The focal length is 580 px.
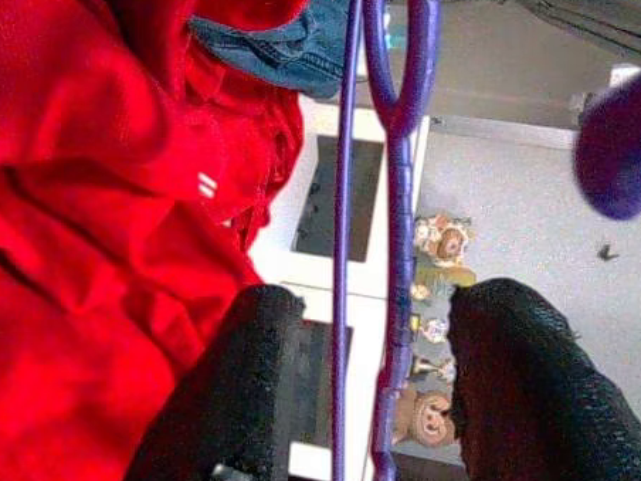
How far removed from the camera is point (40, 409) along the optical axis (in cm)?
15.1

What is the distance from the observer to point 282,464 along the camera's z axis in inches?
2.63

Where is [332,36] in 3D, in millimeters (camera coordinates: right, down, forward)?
(9, -142, 398)

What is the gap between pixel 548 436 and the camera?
64 millimetres

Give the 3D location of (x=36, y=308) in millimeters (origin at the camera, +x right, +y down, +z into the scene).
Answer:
(-80, 19, 162)

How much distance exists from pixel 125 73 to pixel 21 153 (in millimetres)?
33

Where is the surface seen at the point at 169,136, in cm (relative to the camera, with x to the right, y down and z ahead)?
(-4.5, -3.1, 17.3)

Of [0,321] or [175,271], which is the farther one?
[175,271]

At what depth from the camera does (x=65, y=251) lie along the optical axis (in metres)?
0.177

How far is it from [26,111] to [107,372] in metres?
0.083

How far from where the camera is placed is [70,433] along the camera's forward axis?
0.522 feet

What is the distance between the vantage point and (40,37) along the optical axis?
0.442ft

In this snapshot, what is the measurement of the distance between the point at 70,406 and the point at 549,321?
135 mm

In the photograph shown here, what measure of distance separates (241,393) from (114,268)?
13.6 centimetres

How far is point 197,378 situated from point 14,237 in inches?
4.27

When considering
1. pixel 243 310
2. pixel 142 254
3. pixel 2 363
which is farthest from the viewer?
pixel 142 254

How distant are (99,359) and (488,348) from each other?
0.133 metres

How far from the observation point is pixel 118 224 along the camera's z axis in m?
0.186

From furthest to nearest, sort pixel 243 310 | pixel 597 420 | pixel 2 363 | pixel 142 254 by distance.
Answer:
pixel 142 254, pixel 2 363, pixel 243 310, pixel 597 420

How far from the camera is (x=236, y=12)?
25.2 centimetres

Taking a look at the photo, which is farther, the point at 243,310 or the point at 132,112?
the point at 132,112

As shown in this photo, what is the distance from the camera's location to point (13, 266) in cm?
16.1

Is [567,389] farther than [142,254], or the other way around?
[142,254]
